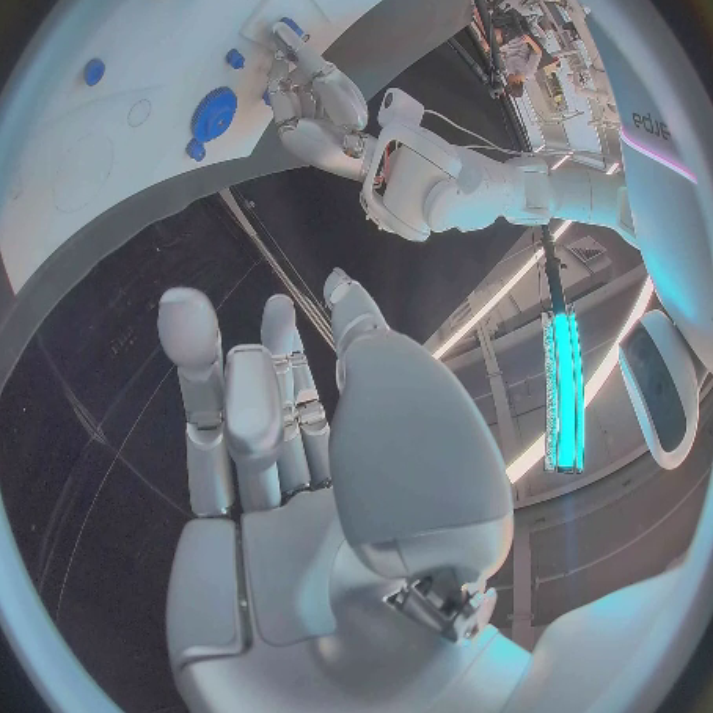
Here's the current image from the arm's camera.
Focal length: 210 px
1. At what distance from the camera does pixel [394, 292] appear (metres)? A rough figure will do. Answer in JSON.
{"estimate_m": 1.4}
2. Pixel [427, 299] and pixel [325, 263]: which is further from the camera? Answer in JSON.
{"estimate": "pixel [427, 299]"}
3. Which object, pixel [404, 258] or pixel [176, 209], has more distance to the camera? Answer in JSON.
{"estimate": "pixel [404, 258]"}
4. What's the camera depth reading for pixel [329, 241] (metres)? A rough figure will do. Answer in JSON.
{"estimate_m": 1.2}
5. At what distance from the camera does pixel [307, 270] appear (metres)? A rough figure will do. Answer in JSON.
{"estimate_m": 1.2}
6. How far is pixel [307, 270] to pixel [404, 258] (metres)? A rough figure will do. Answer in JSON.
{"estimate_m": 0.6}
